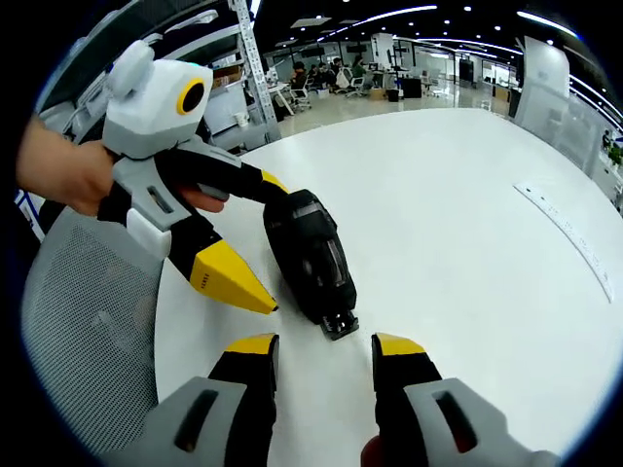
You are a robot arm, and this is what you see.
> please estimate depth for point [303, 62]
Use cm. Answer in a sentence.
Seen from the camera, point [303, 62] lies at a depth of 400.0cm.
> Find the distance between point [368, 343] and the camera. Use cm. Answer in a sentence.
In this image, the depth of point [368, 343] is roughly 14.6cm.
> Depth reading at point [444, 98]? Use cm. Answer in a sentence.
The photo places point [444, 98] at a depth of 343.4cm.
